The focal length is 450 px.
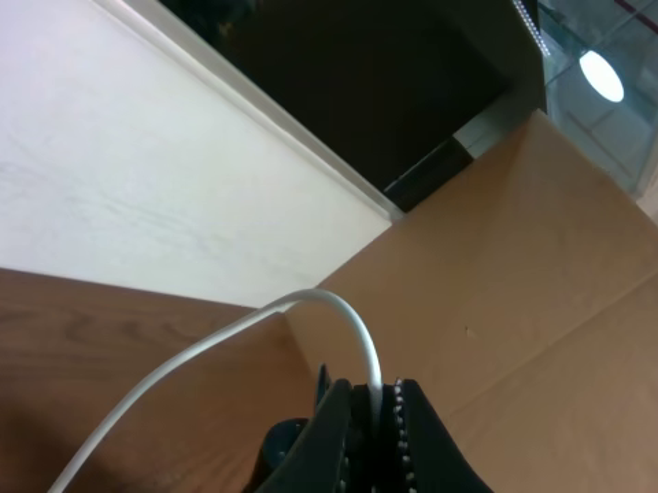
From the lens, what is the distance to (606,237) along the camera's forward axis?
797 mm

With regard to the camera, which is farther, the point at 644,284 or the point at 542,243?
the point at 542,243

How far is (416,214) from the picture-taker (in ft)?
3.277

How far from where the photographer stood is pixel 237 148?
624mm

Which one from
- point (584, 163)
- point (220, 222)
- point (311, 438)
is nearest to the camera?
point (311, 438)

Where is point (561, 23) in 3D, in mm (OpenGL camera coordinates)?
(1623, 1562, -2938)

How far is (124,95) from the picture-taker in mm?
489

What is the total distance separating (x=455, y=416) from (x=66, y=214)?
0.745m

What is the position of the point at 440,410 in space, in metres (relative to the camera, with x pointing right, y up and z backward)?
(0.227, -0.332, -0.883)

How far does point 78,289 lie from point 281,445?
0.535m

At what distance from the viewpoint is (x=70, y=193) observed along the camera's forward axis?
1.824 feet

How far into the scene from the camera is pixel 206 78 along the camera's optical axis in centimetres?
51.6

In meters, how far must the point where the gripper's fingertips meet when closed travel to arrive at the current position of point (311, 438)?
0.029

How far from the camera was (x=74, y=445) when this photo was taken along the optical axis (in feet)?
1.725

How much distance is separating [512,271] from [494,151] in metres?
0.271

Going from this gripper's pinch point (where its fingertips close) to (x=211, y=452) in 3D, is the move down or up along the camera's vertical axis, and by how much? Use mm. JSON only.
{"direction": "down", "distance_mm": 269}

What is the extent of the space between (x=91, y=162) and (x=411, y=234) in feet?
2.132

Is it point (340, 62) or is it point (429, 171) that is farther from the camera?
point (429, 171)

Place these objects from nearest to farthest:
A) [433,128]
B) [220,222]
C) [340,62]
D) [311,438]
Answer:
[311,438] → [220,222] → [340,62] → [433,128]

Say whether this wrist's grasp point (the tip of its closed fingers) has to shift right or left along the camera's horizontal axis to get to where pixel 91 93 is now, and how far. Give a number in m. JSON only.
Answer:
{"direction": "left", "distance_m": 0.247}

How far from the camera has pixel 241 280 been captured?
91.1cm

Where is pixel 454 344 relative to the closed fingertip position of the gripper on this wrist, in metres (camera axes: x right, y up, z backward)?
(0.250, -0.168, -0.801)

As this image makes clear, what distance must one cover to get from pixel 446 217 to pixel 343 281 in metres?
0.281

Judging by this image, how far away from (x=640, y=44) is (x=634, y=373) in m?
2.851

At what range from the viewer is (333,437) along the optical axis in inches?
2.70

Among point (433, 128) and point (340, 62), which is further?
point (433, 128)

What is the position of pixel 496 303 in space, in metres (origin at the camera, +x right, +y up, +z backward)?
(0.341, -0.115, -0.871)
